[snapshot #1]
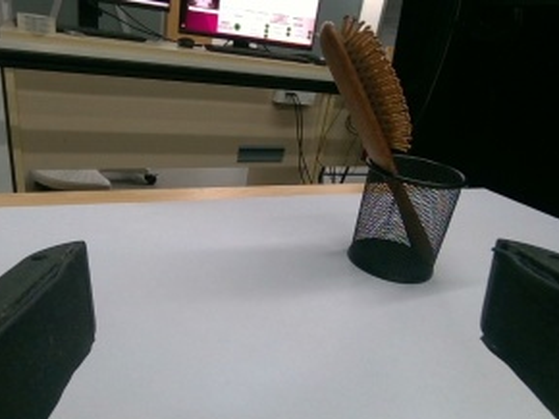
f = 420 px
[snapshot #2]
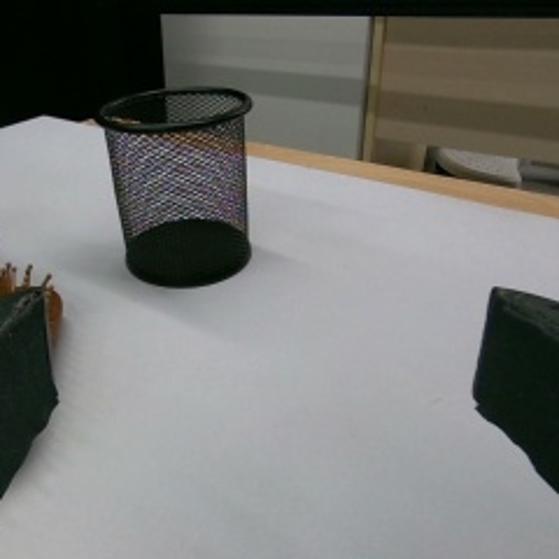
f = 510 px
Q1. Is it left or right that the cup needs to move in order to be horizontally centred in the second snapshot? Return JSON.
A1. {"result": "right"}

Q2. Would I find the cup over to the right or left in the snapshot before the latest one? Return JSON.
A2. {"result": "right"}

